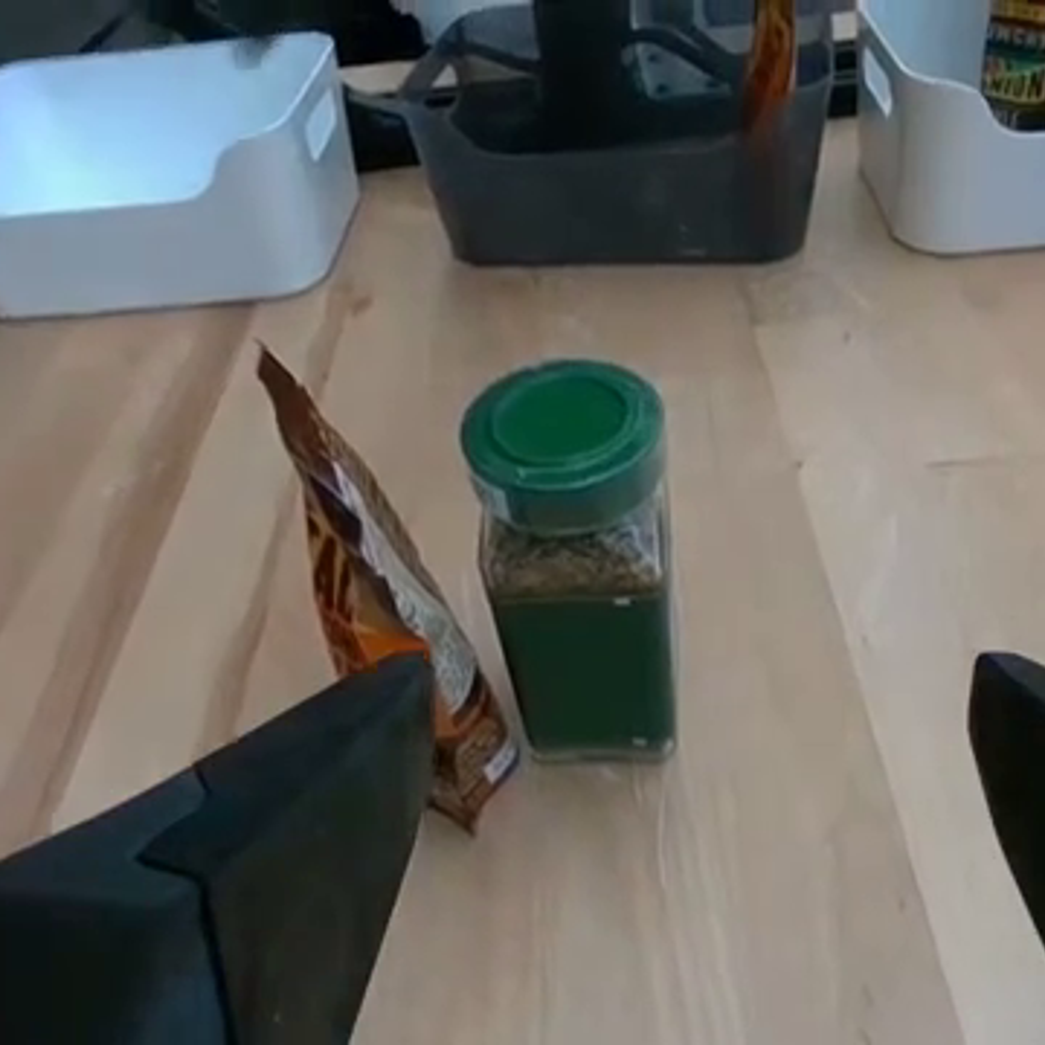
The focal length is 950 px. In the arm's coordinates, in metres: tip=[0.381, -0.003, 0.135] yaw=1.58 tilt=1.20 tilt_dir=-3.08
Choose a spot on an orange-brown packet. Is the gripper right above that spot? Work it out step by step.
Orange-brown packet: pixel (381, 599)
Spot straight below the gripper: below the image
Gap right in the image ≈ -0.063 m
Gap up in the image ≈ 0.063 m
Image right, in the arm's axes = (cos(yaw), sin(yaw)) = (cos(1.58), sin(1.58)) = (-0.009, 1.000)
Image up, in the arm's axes = (-sin(yaw), cos(yaw)) = (-1.000, -0.009)
Move = gap right × image right + gap up × image up = -0.063 × (-0.009, 1.000) + 0.063 × (-1.000, -0.009) = (-0.062, -0.064) m
Target = tip + move = (0.381, -0.003) + (-0.062, -0.064) = (0.319, -0.067) m
Length of the move = √((-0.062)² + (-0.064)²) = 0.089 m
Lined up (within 0.02 m)? 0.089 ≥ 0.02, so no
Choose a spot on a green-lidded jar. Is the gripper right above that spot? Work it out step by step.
Green-lidded jar: pixel (561, 431)
Spot straight below the gripper: below the image
Gap right in the image ≈ -0.026 m
Gap up in the image ≈ 0.095 m
Image right, in the arm's axes = (cos(yaw), sin(yaw)) = (cos(1.58), sin(1.58)) = (-0.009, 1.000)
Image up, in the arm's axes = (-sin(yaw), cos(yaw)) = (-1.000, -0.009)
Move = gap right × image right + gap up × image up = -0.026 × (-0.009, 1.000) + 0.095 × (-1.000, -0.009) = (-0.095, -0.027) m
Target = tip + move = (0.381, -0.003) + (-0.095, -0.027) = (0.286, -0.030) m
Length of the move = √((-0.095)² + (-0.027)²) = 0.099 m
Lined up (within 0.02 m)? 0.099 ≥ 0.02, so no
